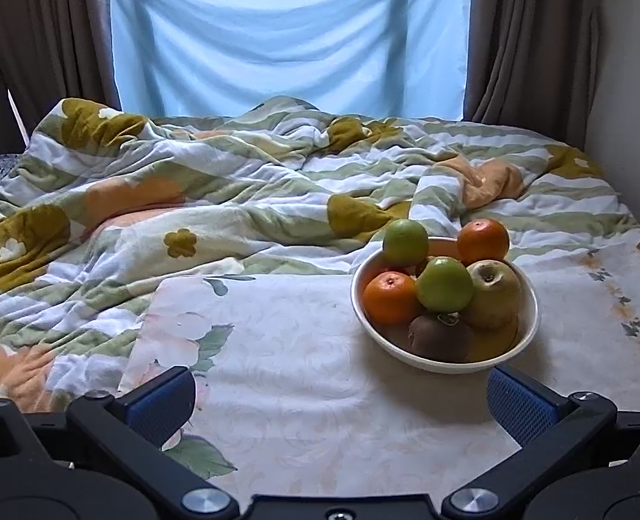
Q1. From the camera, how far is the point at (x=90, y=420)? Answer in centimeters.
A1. About 8.4 cm

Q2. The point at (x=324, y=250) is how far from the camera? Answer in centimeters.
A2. About 87.2 cm

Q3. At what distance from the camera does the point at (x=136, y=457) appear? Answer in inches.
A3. About 2.9 in

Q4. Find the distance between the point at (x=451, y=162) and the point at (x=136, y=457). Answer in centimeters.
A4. About 108.8 cm

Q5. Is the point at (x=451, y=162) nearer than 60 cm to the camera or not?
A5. No

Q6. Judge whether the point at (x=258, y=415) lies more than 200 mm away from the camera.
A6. Yes

